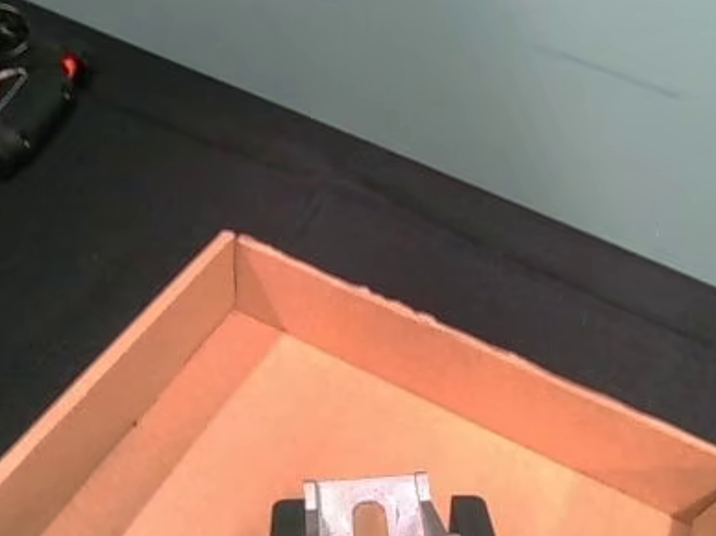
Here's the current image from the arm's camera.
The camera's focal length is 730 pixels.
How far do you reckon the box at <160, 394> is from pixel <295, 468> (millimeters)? I get 56 mm.
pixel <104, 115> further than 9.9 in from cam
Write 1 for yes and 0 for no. 1
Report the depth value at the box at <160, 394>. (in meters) Roughly 0.261 m.
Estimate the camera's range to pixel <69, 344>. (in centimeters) I'd say 27.3 cm.
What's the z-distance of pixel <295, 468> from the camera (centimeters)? Close to 25.0 cm.
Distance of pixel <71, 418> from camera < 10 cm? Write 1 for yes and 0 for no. 0
